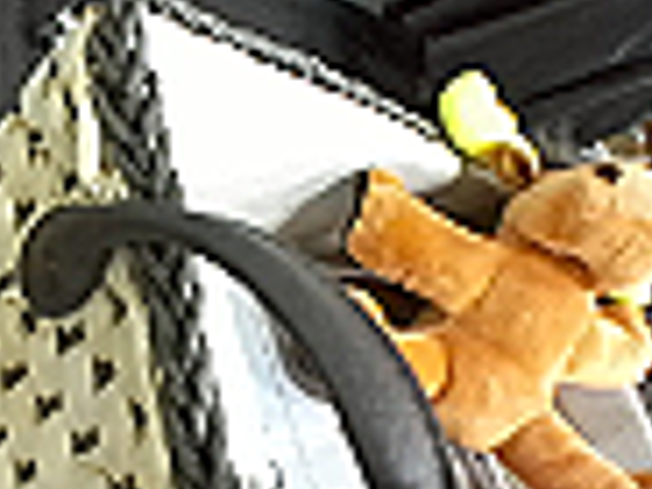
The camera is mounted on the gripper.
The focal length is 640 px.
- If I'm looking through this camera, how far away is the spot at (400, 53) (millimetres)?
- 2403 millimetres
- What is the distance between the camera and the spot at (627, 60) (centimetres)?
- 142.6 centimetres
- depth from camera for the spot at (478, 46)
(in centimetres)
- 159.3 centimetres
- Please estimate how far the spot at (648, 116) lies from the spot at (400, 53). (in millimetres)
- 1122 millimetres
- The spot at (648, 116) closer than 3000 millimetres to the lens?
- yes
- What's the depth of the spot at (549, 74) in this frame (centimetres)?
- 149.2 centimetres
